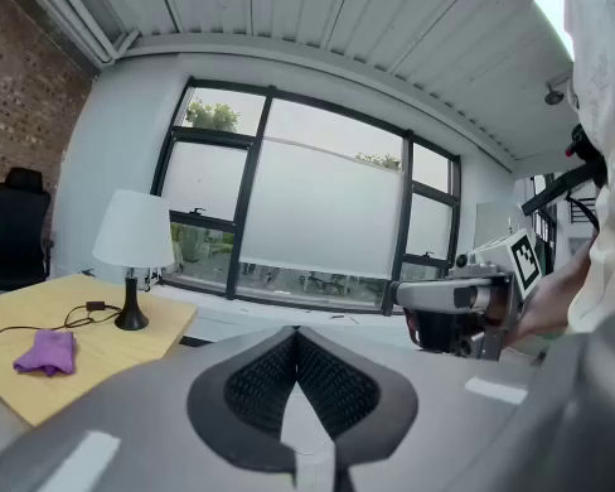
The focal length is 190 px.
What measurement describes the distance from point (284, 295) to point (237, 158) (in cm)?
142.2

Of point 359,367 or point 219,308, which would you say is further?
point 219,308

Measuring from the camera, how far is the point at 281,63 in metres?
1.344

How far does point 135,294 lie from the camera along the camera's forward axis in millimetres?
398

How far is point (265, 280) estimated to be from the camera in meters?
1.812

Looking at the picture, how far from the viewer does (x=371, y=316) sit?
75.78 inches

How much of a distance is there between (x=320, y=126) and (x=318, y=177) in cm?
57.2

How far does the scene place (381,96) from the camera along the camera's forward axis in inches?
62.03

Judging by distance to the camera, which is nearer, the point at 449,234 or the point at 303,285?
the point at 303,285

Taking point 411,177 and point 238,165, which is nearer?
point 238,165

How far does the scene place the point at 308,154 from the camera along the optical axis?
1.782m

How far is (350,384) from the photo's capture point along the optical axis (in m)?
0.071

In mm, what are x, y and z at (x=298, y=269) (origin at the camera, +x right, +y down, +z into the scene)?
(-91, 229, 1847)

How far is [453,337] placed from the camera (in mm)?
184

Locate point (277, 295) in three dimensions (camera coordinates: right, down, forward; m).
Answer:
(-0.289, 0.497, 1.844)

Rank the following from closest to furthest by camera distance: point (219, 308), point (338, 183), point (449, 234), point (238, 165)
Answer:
point (219, 308) < point (238, 165) < point (338, 183) < point (449, 234)

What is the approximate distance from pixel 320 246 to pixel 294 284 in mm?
459

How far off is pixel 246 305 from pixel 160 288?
0.803m

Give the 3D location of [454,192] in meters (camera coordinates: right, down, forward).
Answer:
(2.009, -0.693, 2.197)

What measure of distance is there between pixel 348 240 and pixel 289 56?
1881mm

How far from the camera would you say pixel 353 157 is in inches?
74.45

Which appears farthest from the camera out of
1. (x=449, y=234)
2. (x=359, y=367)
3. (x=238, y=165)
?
(x=449, y=234)

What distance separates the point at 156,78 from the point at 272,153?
1423mm
